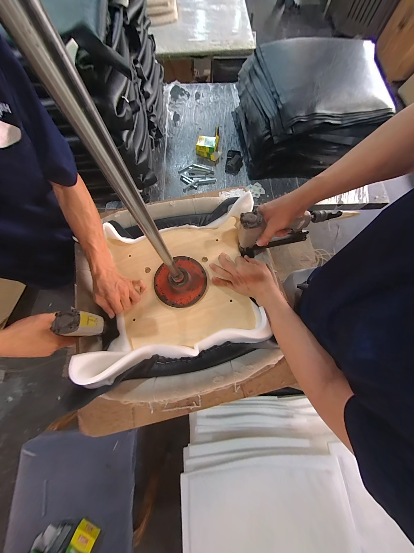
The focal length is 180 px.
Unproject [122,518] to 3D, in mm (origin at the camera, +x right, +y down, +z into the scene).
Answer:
(-335, 958, 701)

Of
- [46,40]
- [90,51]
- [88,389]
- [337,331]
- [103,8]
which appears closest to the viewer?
[46,40]

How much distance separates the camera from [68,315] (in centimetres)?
33.3

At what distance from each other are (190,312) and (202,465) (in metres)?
0.68

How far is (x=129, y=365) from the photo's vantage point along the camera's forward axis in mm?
410

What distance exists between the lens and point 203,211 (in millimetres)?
568

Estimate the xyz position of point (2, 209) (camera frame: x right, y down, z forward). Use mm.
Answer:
(-399, -131, 345)

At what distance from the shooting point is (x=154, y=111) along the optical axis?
42.51 inches

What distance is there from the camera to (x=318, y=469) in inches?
25.81

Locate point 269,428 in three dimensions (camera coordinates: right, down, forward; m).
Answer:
(0.328, 0.797, 0.930)

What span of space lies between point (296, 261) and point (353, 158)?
1165 mm

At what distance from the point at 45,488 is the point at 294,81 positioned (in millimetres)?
1930

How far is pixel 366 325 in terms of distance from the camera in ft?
0.65

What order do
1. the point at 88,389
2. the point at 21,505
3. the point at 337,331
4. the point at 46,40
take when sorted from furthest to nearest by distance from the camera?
the point at 21,505
the point at 88,389
the point at 337,331
the point at 46,40

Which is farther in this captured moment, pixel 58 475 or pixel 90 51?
pixel 58 475

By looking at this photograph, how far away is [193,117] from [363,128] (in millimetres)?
961

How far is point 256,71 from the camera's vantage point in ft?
2.93

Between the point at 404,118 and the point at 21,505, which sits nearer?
the point at 404,118

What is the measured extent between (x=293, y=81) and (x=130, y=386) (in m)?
1.31

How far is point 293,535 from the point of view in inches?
25.82

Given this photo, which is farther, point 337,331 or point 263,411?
point 263,411

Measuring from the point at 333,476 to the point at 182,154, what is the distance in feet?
5.45

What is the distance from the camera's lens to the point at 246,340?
429mm
